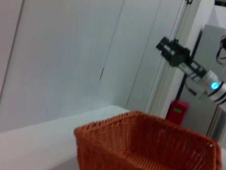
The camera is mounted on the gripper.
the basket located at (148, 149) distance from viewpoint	23in
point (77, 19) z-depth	24in
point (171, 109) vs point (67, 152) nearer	point (67, 152)
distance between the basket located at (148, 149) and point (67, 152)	8in
